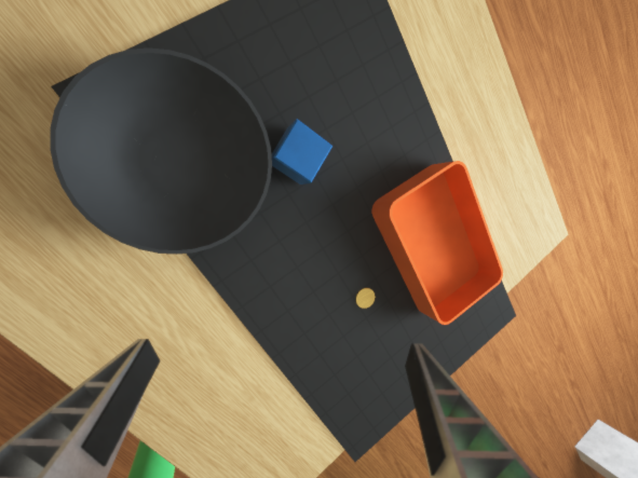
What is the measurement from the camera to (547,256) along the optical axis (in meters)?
1.724

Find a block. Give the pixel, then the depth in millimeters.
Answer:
[300,152], 241 millimeters

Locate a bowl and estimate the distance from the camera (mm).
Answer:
(160,151), 237 mm

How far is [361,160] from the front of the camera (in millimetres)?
300

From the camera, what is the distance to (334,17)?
271 millimetres

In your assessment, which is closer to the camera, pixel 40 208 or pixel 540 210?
pixel 40 208

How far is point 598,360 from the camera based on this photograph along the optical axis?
80.92 inches

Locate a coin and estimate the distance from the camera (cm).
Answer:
(365, 298), 32.3 cm

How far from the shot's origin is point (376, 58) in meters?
0.290

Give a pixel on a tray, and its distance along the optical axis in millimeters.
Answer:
[439,240], 343 millimeters

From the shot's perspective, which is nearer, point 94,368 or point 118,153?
point 118,153

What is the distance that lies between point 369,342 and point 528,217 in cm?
27.6

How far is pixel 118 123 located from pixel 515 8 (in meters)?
1.905

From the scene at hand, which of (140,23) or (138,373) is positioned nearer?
(138,373)

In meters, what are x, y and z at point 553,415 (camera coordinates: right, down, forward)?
(1.612, 1.222, 1.975)

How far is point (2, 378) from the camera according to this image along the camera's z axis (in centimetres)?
94.8

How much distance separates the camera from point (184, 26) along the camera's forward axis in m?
0.234

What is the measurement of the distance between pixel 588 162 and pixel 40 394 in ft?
9.353

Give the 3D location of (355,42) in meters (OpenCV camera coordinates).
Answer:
(0.035, -0.190, 0.281)

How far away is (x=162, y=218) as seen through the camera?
23.8 centimetres

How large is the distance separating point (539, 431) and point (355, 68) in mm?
2660
